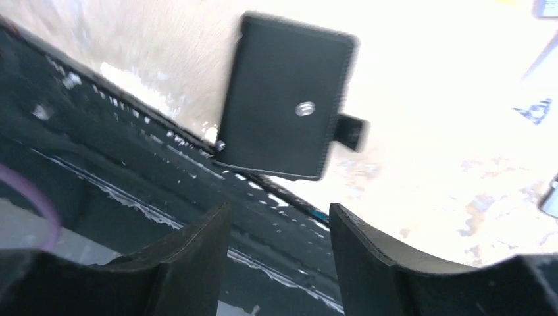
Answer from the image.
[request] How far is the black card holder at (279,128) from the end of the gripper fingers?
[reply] The fingertips are 7.3 centimeters from the black card holder at (279,128).
